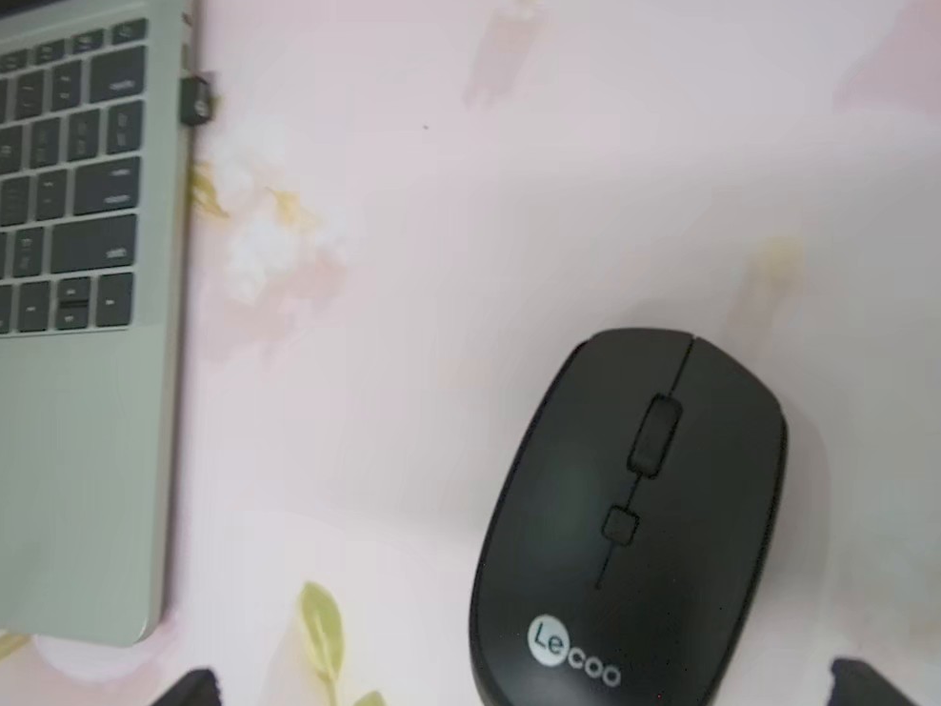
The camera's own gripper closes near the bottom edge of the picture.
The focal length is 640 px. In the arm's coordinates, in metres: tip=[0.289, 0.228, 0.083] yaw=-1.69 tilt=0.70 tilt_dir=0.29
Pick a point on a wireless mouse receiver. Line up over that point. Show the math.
Wireless mouse receiver: pixel (198, 99)
Spot straight below the gripper: (582, 635)
Gap right in the image ≈ -0.134 m
Gap up in the image ≈ 0.141 m
Image right, in the arm's axes = (cos(yaw), sin(yaw)) = (cos(-1.69), sin(-1.69)) = (-0.119, -0.993)
Image up, in the arm's axes = (-sin(yaw), cos(yaw)) = (0.993, -0.119)
Move = gap right * image right + gap up * image up = -0.134 * (-0.119, -0.993) + 0.141 * (0.993, -0.119) = (0.156, 0.116) m
Target = tip + move = (0.289, 0.228) + (0.156, 0.116) = (0.445, 0.344) m
Length of the move = sqrt(0.156^2 + 0.116^2) = 0.194 m
Lined up before the move (within 0.02 m)? 0.194 >= 0.02, so no
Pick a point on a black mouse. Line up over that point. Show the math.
Black mouse: pixel (625, 561)
Spot straight below the gripper: (582, 635)
Gap right in the image ≈ 0.008 m
Gap up in the image ≈ 0.014 m
Image right, in the arm's axes = (cos(yaw), sin(yaw)) = (cos(-1.69), sin(-1.69)) = (-0.119, -0.993)
Image up, in the arm's axes = (-sin(yaw), cos(yaw)) = (0.993, -0.119)
Move = gap right * image right + gap up * image up = 0.008 * (-0.119, -0.993) + 0.014 * (0.993, -0.119) = (0.013, -0.010) m
Target = tip + move = (0.289, 0.228) + (0.013, -0.010) = (0.302, 0.218) m
Length of the move = sqrt(0.013^2 + (-0.010)^2) = 0.016 m
Lined up before the move (within 0.02 m)? 0.016 < 0.02, so yes
